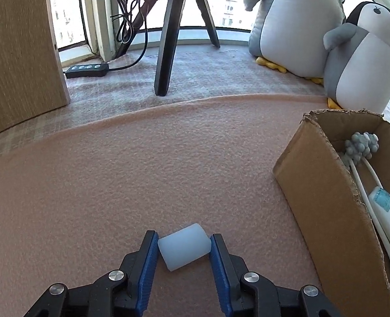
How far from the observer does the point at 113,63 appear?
263mm

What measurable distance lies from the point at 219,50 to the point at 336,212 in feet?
1.069

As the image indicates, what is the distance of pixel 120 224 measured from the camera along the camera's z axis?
12.3 centimetres

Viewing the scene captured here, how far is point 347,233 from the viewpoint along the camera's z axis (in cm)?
8.4

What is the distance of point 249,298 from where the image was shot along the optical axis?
65 mm

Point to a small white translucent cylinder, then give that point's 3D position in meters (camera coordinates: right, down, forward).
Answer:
[184,251], at (-0.006, 0.053, 0.108)

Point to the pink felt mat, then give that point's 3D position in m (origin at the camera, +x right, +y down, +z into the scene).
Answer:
[85, 190], at (-0.083, 0.023, 0.136)

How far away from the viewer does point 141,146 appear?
166mm

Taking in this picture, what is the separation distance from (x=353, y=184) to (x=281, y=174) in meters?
0.068

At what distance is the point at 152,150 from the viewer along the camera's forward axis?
16.4cm

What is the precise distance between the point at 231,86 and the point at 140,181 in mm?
172

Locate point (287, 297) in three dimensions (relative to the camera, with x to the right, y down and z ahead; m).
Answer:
(0.040, 0.056, 0.063)

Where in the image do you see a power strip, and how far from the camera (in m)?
(87, 70), 0.238 m

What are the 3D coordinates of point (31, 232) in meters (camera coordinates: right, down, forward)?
(-0.124, 0.052, 0.108)

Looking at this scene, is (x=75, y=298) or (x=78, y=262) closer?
(x=75, y=298)

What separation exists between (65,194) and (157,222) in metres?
0.077

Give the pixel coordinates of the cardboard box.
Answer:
(323, 197)

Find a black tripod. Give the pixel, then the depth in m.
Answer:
[166,36], 0.193 m

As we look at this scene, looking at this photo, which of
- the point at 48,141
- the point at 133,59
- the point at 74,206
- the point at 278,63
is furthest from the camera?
the point at 278,63

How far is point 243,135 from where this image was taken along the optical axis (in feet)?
0.610

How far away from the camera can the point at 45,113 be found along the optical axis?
19.2 centimetres

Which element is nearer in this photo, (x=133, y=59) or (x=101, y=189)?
(x=101, y=189)
